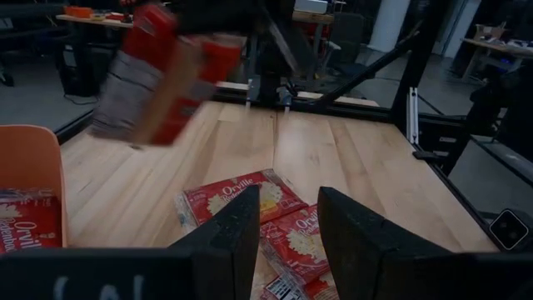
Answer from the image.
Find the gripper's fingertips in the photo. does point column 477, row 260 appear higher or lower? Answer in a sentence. Point column 477, row 260 is lower in the photo.
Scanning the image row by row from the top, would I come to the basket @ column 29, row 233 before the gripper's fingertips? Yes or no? No.
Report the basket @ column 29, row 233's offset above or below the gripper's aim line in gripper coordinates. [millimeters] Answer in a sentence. For the arm to point straight at the basket @ column 29, row 233, its up/down shift in the gripper's own frame is 120 millimeters down.
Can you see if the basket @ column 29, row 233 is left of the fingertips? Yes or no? Yes.
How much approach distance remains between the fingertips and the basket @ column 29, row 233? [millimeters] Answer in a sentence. The along-axis distance from the fingertips to the basket @ column 29, row 233 works out to 136 millimeters.
